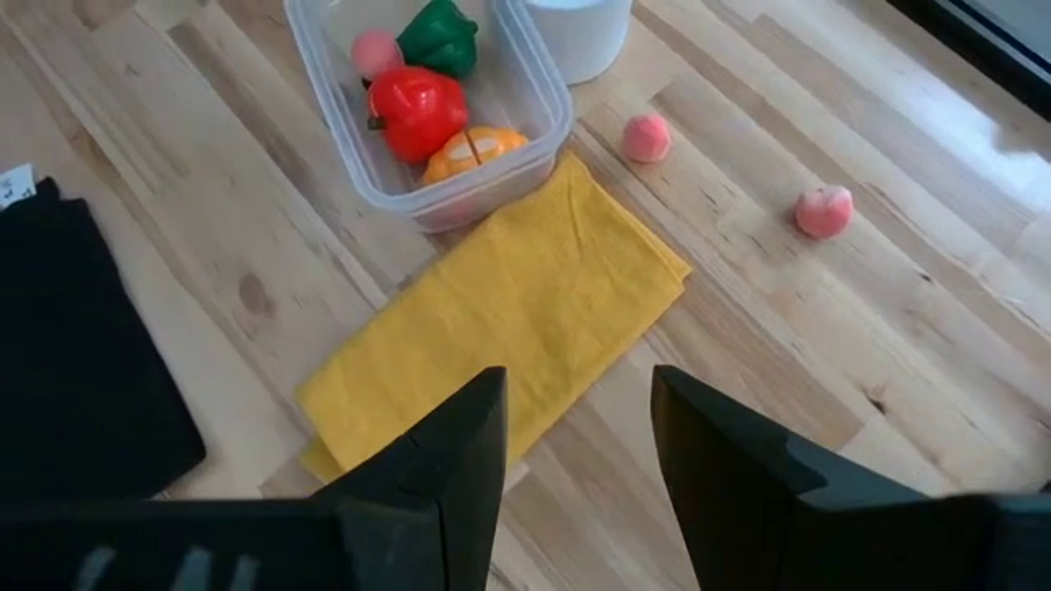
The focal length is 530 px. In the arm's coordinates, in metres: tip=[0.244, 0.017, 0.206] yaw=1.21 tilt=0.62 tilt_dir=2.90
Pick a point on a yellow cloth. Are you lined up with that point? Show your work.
Yellow cloth: pixel (495, 330)
Spot straight below the gripper: (585, 419)
Error right in the picture ~ -0.054 m
Error up in the picture ~ 0.052 m
Picture right, in the arm's axes = (cos(yaw), sin(yaw)) = (cos(1.21), sin(1.21)) = (0.353, 0.936)
Picture up, in the arm's axes = (-sin(yaw), cos(yaw)) = (-0.936, 0.353)
Move = error right * picture right + error up * picture up = -0.054 * (0.353, 0.936) + 0.052 * (-0.936, 0.353) = (-0.068, -0.032) m
New position = tip + move = (0.244, 0.017) + (-0.068, -0.032) = (0.176, -0.015) m
Distance to move = sqrt((-0.068)**2 + (-0.032)**2) = 0.075 m
Lined up (within 0.02 m)? 0.075 >= 0.02, so no
